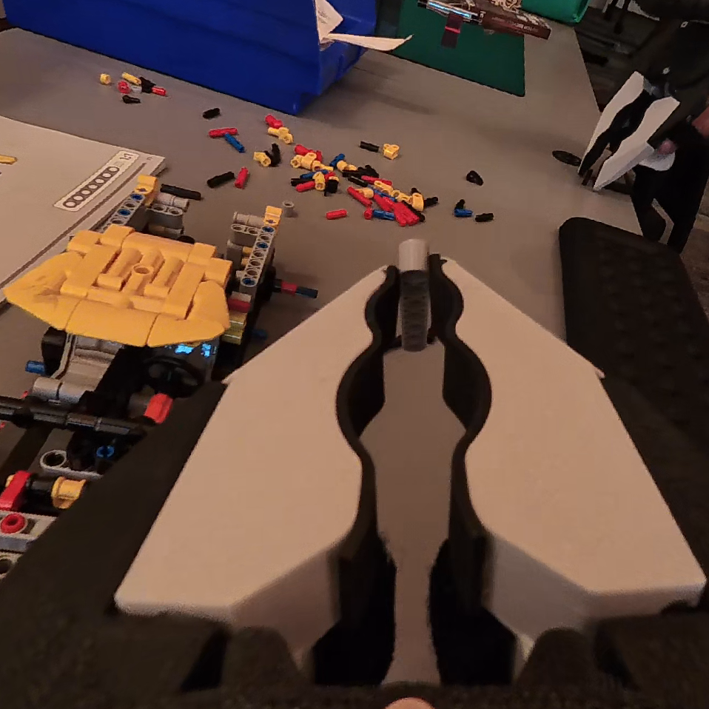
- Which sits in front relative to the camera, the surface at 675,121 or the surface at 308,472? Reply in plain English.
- The surface at 308,472 is nearer the lens.
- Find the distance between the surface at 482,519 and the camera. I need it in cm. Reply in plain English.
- That's 7.3 cm.
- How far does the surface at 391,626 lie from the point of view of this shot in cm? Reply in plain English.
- Roughly 21.1 cm from the viewpoint.
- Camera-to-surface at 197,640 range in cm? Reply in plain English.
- Approximately 6.4 cm.
